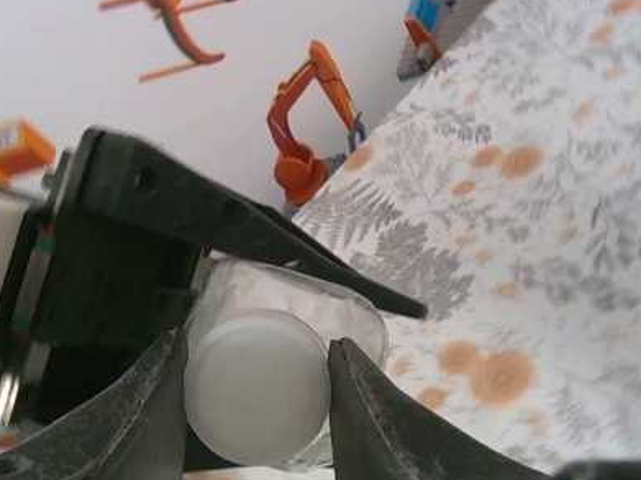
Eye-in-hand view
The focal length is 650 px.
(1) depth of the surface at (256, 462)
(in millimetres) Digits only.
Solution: 137
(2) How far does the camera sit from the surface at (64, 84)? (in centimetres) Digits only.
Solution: 66.9
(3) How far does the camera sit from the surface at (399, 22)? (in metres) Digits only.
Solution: 0.842
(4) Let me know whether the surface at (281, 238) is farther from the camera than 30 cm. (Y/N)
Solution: N
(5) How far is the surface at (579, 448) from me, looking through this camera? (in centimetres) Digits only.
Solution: 40.6
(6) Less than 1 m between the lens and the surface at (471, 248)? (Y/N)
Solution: Y
